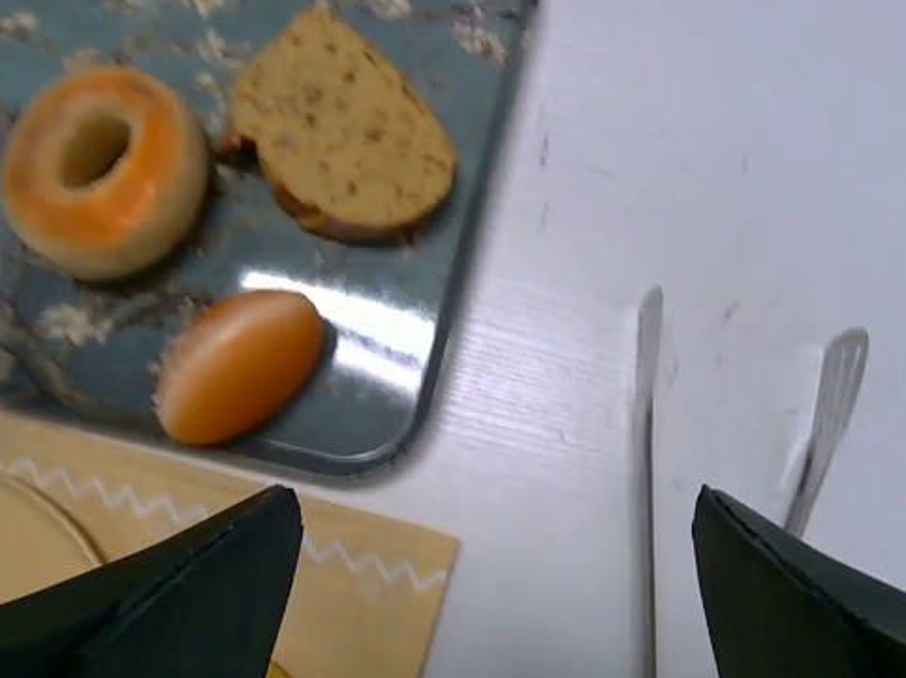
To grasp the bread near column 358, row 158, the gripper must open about 111 millimetres.
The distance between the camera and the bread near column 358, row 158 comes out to 342 millimetres.
